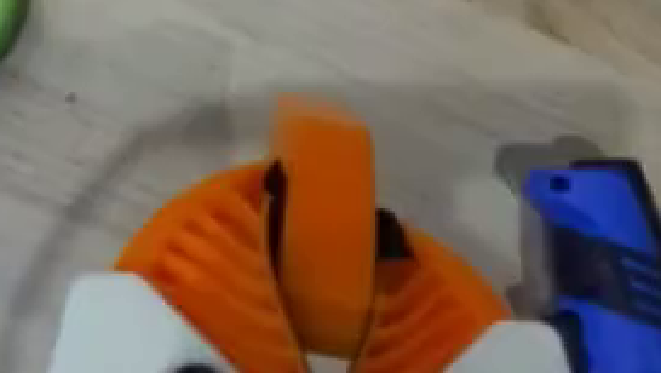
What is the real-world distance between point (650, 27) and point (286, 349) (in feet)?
0.837

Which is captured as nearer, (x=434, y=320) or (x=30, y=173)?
(x=434, y=320)

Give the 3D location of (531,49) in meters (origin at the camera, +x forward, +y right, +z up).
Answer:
(0.348, 0.078, 0.054)

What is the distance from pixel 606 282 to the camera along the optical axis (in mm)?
321

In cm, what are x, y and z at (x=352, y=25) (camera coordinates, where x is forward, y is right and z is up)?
(33.8, 0.8, 6.2)

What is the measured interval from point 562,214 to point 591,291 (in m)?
0.030

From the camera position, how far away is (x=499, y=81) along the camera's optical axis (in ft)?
1.139

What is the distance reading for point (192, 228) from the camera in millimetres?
175

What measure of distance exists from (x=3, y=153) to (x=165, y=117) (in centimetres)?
6.1

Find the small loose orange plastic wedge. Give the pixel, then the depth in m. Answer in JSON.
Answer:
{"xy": [323, 238], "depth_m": 0.179}

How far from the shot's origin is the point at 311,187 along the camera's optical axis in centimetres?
18.7

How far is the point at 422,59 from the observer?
0.343 meters

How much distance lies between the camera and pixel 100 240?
1.088 feet

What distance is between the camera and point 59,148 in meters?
0.327

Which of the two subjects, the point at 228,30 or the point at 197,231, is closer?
the point at 197,231

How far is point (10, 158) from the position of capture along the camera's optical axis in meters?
0.325

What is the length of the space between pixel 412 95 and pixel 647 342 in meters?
0.124

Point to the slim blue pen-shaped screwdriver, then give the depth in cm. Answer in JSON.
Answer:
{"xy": [618, 325], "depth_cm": 32.1}

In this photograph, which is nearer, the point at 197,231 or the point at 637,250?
the point at 197,231
